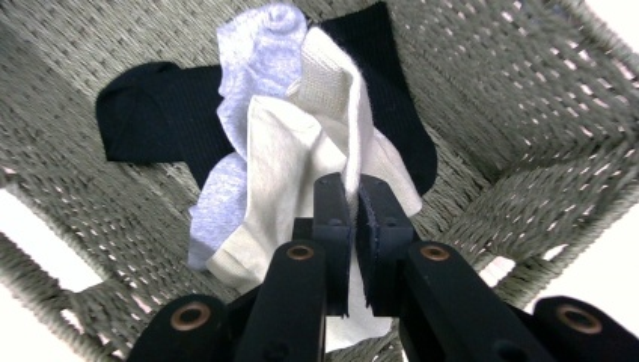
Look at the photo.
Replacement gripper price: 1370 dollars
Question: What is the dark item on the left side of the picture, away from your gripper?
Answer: It is a black sock.

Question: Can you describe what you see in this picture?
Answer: My black gripper is reaching into a grey woven basket and holding a white sock, with black, white and pale blue-grey socks lying in it.

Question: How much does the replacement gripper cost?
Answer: The replacement gripper costs 1370 dollars.

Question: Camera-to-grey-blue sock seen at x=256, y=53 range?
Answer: about 227 millimeters

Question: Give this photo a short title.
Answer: Picking Socks from a Woven Basket.

